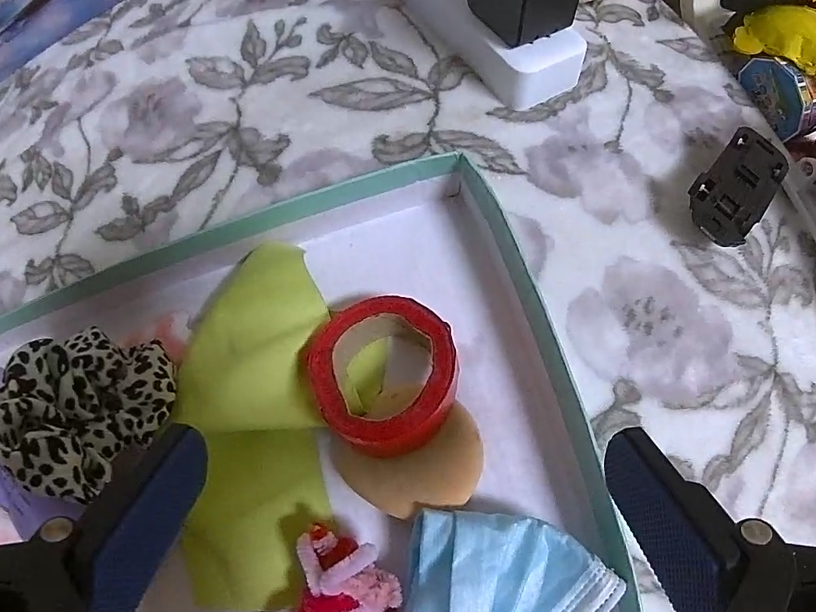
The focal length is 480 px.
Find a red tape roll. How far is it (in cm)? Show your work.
Position in the image: (369, 320)
Endpoints: (318, 404), (455, 348)
Apparent size = sqrt((455 - 318)**2 + (404 - 348)**2) = 148 px
True size ~ 5.0 cm
Depth = focal length * true size / apparent size = 480 * 5.0 / 148 = 16.2 cm
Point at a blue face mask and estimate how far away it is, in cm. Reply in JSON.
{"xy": [503, 595], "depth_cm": 13.2}
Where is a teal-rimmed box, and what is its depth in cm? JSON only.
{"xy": [273, 221], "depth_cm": 18.9}
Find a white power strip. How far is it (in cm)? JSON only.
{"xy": [529, 74], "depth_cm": 20.2}
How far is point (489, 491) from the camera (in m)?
0.17
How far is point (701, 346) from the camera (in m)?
0.18
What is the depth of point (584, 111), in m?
0.22
